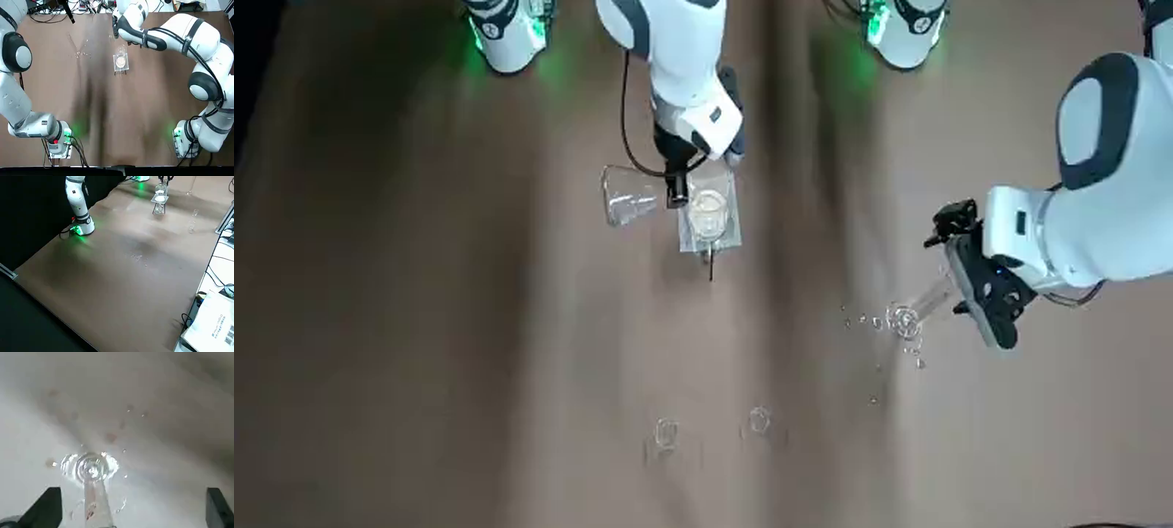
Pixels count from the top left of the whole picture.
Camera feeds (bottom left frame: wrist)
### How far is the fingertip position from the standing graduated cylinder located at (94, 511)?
approximately 5.7 inches

